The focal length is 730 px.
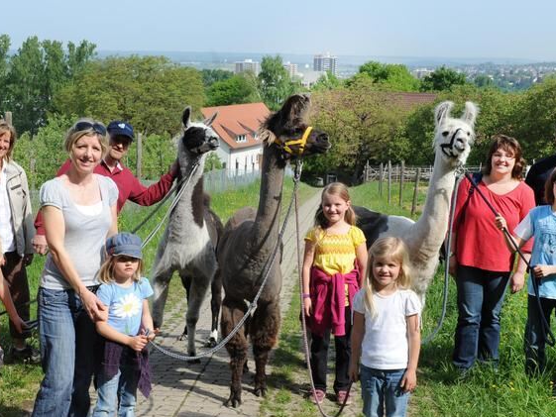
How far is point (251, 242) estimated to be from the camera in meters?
5.73

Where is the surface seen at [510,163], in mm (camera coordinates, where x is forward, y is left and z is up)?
(5992, -1825, 347)

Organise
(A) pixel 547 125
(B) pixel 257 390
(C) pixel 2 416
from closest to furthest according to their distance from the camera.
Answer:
(C) pixel 2 416 < (B) pixel 257 390 < (A) pixel 547 125

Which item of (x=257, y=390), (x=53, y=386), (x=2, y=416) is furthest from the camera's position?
(x=257, y=390)

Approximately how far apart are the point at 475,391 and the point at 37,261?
5881mm

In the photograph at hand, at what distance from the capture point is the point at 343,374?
19.3 feet

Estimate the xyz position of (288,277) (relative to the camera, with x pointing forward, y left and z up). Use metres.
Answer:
(11.47, -0.16, -1.09)

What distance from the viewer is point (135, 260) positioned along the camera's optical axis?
4.23 metres

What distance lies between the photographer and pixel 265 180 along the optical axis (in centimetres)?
566

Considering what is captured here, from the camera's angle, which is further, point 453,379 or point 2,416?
point 453,379

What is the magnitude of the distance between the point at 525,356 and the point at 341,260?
1.73 meters

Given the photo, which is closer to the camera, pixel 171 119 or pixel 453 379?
pixel 453 379

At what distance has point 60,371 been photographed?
4.18 meters

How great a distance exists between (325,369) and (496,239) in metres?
1.71

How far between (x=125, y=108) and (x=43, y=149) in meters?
44.0

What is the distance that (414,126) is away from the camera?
5841 centimetres

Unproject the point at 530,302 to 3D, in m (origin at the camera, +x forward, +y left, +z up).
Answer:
(5.75, -1.91, -0.72)

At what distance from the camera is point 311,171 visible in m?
60.3

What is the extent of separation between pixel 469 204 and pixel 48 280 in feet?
11.4

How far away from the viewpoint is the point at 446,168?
600 cm

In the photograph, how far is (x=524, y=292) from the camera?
9166mm

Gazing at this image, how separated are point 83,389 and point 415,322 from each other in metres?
2.10

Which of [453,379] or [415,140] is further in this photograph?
[415,140]
